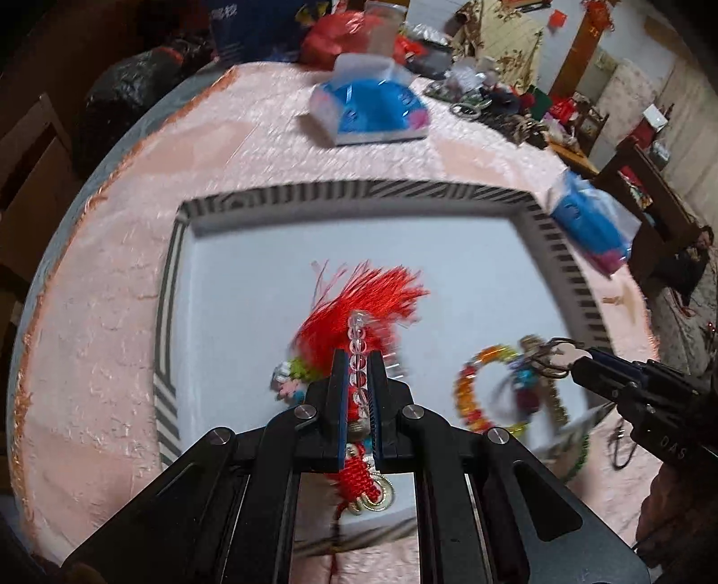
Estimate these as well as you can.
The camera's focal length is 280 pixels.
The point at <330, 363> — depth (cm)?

15.7

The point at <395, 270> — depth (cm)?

20.4

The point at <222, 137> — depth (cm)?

26.8

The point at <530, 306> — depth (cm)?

20.8

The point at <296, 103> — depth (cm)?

32.6

